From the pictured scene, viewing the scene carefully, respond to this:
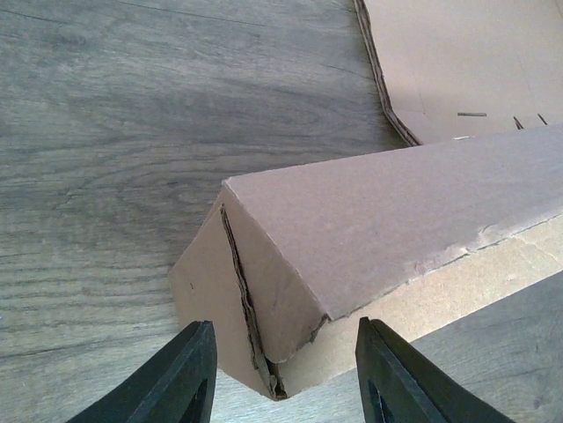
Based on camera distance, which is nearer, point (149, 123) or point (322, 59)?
point (149, 123)

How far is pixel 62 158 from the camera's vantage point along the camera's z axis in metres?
0.26

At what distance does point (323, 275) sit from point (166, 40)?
0.32m

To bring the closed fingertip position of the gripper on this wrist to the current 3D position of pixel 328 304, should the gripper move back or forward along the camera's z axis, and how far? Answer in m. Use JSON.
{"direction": "back", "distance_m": 0.029}

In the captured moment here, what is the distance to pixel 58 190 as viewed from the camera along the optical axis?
0.25 meters

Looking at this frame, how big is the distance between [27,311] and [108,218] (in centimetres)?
7.9

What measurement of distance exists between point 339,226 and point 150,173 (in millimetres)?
233

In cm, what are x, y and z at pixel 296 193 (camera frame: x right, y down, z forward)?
(0.3, -0.6, 9.7)

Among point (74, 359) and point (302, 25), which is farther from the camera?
point (302, 25)

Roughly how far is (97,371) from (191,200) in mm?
140

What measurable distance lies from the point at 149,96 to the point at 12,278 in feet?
0.57

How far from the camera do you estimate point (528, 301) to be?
0.42 metres

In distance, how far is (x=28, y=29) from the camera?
27.1 centimetres

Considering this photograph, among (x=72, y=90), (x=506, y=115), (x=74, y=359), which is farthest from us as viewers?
(x=506, y=115)

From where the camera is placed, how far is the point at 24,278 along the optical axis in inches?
9.03

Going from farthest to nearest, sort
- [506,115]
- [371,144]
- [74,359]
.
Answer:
[506,115] → [371,144] → [74,359]

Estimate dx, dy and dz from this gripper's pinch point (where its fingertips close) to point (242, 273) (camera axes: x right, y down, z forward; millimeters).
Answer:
(-13, -17, 6)

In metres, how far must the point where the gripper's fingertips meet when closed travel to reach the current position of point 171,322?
0.19

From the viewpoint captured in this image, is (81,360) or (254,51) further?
(254,51)

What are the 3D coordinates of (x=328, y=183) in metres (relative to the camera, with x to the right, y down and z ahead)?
(0.013, -0.009, 0.103)

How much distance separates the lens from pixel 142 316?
0.826 ft

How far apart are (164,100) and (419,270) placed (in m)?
0.29

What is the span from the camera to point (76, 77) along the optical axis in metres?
0.28

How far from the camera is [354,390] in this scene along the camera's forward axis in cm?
30.2

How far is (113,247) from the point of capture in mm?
256

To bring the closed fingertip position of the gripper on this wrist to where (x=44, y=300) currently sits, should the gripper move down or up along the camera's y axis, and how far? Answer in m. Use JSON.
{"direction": "down", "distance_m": 0.023}

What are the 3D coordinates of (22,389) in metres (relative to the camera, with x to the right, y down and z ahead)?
(-0.166, 0.110, 0.215)
